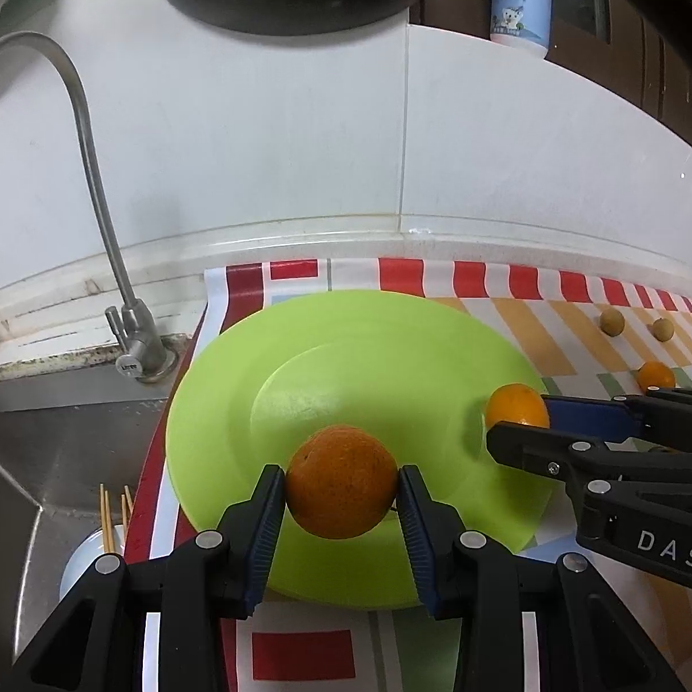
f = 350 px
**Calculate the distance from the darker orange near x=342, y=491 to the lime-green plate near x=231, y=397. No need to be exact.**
0.12 metres

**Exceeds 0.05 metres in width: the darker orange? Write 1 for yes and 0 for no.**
0

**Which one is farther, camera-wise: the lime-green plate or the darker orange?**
the lime-green plate

